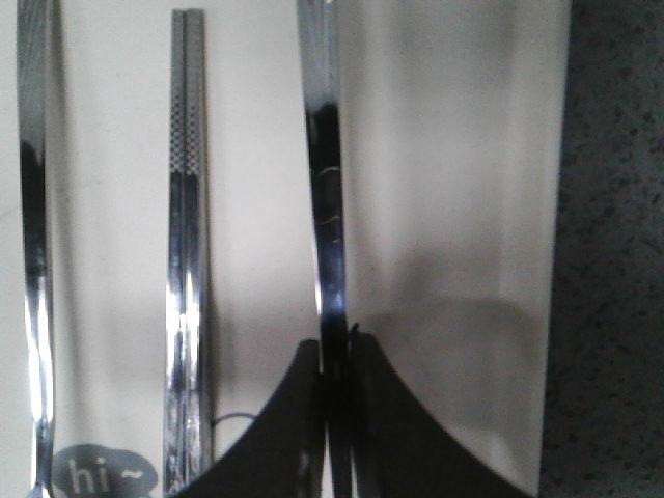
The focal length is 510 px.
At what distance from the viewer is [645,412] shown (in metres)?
0.13

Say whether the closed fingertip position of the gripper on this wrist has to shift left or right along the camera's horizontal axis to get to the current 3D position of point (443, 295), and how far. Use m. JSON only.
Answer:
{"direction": "right", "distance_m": 0.026}

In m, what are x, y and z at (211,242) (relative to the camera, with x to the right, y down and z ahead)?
(-0.031, 0.001, 0.135)

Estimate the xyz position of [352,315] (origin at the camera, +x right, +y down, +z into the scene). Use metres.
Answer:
(0.006, 0.020, 0.132)

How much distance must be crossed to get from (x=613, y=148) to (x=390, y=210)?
55 millimetres

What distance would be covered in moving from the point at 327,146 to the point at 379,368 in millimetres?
52

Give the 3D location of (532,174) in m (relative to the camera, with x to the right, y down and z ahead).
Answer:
(0.048, -0.015, 0.122)

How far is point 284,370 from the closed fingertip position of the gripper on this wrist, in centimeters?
2.4

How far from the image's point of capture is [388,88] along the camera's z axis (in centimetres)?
12.6

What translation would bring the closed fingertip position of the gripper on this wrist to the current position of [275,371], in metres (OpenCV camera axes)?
(-0.017, 0.004, 0.019)

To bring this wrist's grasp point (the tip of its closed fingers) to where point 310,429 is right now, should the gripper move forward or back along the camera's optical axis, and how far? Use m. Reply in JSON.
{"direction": "back", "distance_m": 0.036}

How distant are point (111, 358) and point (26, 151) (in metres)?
0.06

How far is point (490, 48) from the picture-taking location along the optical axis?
0.401 ft

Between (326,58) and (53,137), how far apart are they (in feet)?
0.25

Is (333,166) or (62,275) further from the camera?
(62,275)

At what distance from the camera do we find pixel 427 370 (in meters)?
0.13

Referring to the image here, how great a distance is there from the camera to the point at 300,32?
0.13 m

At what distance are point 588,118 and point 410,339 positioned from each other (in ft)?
0.23

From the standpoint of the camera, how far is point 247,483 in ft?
0.21

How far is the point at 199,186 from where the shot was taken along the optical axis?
0.13 meters

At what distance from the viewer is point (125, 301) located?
139mm

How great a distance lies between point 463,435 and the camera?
13.1 cm
